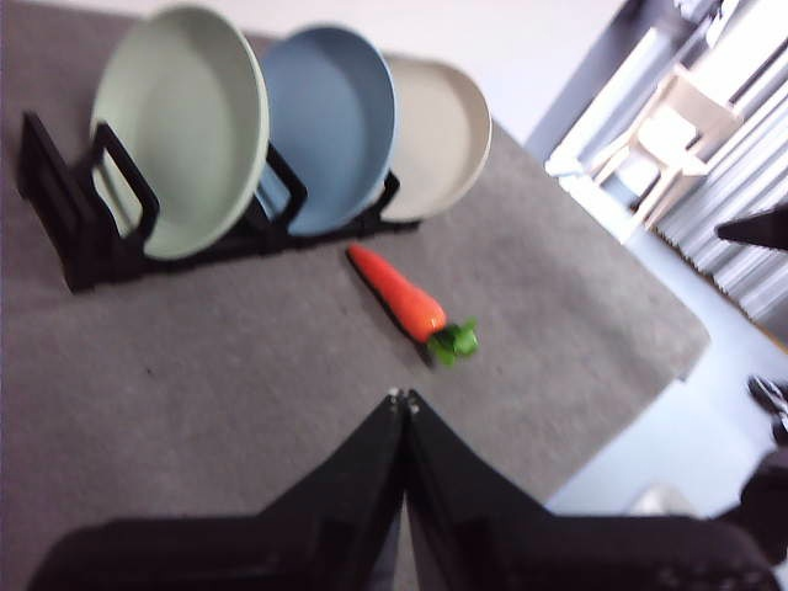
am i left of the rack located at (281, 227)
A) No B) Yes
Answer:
A
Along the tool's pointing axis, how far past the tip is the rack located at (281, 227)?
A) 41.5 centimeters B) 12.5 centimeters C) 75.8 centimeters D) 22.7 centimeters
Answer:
A
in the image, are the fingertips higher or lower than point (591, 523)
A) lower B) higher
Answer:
B
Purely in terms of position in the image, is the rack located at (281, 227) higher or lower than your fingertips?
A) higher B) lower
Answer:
A
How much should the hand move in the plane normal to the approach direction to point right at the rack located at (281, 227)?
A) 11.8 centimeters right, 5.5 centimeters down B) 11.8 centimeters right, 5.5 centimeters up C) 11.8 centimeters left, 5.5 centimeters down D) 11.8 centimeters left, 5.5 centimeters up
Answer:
C
